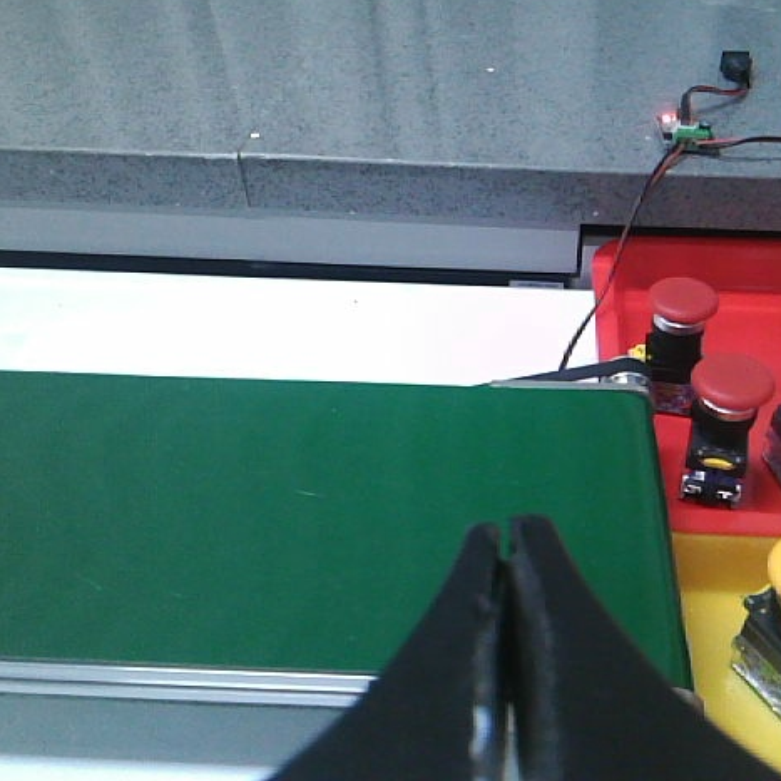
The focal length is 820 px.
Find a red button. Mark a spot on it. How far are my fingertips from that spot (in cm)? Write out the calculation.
Where the fingertips would meet: pixel (520, 586), depth ≈ 11.7 cm
Red button: pixel (681, 300), depth ≈ 43.6 cm
Ahead = object depth − fingertip depth = 43.6 − 11.7 = 31.9 cm
Right of the fingertips ≈ 9.3 cm
Down from the fingertips ≈ -6.4 cm
Distance = √(ahead² + right² + down²) = √(31.9² + 9.3² + (-6.4)²) = 33.8 cm
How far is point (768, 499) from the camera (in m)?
0.43
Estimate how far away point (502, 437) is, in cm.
36.7
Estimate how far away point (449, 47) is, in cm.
67.4
